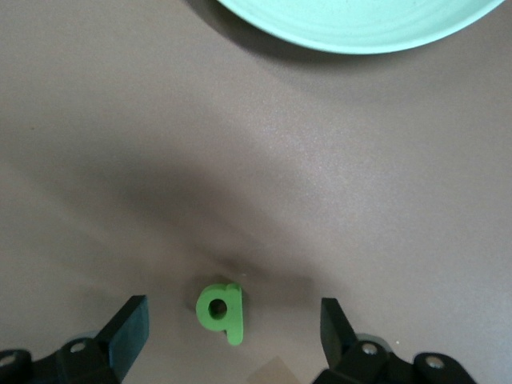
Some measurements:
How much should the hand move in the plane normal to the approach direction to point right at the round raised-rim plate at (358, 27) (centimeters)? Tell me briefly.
You'd move 6.1 cm to the right and 14.3 cm up.
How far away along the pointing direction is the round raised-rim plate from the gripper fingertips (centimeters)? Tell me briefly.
Around 0.7 cm forward.
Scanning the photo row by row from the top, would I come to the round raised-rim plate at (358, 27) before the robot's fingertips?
Yes.
